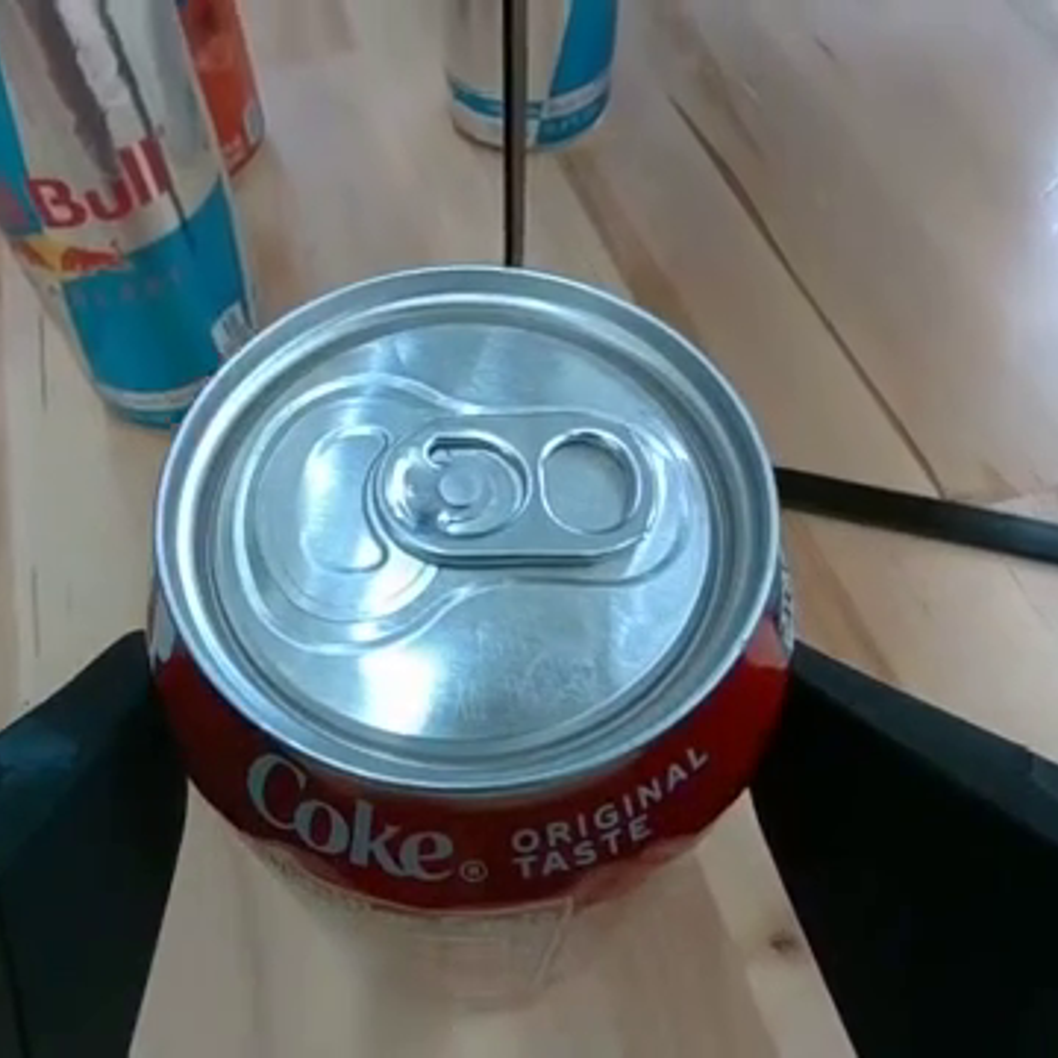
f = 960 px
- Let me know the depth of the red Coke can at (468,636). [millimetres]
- 79 mm
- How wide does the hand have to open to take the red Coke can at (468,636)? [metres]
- 0.060 m
